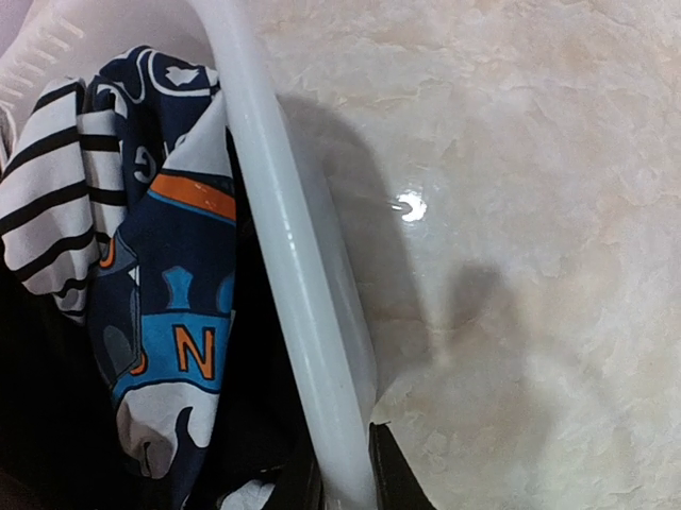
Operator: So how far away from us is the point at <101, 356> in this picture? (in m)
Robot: Approximately 0.123 metres
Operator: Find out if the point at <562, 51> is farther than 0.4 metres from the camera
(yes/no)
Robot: No
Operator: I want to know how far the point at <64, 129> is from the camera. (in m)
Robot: Approximately 0.101 metres
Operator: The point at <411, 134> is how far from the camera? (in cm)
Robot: Approximately 20.6 centimetres
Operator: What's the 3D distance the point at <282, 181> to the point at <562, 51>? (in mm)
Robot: Approximately 220 millimetres
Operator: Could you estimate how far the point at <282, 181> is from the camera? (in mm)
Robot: Approximately 72 millimetres
